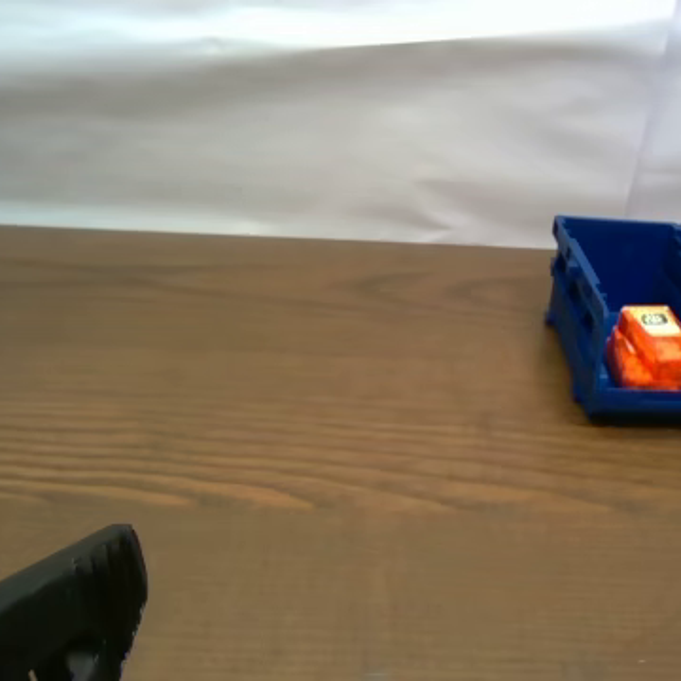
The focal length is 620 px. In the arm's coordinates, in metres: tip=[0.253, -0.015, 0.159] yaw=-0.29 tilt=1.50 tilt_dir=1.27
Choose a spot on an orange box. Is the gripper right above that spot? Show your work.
Orange box: at (674, 358)
Where the gripper would land: below the picture
Gap right in the picture ≈ 0.144 m
Gap up in the picture ≈ 0.262 m
Picture right, in the arm's axes = (cos(yaw), sin(yaw)) = (cos(-0.29), sin(-0.29)) = (0.958, -0.286)
Picture up, in the arm's axes = (-sin(yaw), cos(yaw)) = (0.286, 0.958)
Move = gap right * picture right + gap up * picture up = 0.144 * (0.958, -0.286) + 0.262 * (0.286, 0.958) = (0.213, 0.210) m
New position = tip + move = (0.253, -0.015) + (0.213, 0.210) = (0.466, 0.195) m
Distance to move = sqrt(0.213^2 + 0.210^2) = 0.299 m
Lined up (within 0.02 m)? 0.299 >= 0.02, so no
